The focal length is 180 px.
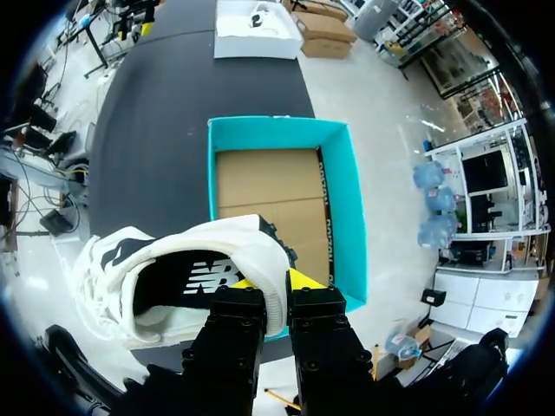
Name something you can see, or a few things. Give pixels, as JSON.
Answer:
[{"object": "white sneaker", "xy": [173, 277]}]

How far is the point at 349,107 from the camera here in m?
1.586

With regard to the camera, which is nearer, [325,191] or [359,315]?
[325,191]

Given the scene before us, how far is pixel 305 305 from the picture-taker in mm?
74

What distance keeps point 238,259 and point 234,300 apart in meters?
0.022

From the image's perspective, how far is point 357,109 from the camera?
161.5 cm

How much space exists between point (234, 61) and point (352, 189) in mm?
543

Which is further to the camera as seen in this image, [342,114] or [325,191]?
[342,114]

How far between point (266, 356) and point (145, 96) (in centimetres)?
86.5

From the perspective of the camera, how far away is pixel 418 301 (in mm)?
1697

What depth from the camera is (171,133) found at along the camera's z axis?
396 mm

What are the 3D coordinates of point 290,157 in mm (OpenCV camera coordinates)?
(29, -123, 470)

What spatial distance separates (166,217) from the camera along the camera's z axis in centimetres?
38.0

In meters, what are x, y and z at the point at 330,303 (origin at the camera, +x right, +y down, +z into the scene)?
(0.024, 0.046, 0.074)

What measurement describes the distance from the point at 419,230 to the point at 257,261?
7.774ft

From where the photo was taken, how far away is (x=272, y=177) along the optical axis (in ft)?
1.488

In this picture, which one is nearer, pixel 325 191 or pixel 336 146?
pixel 336 146

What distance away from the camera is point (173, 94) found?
15.79 inches
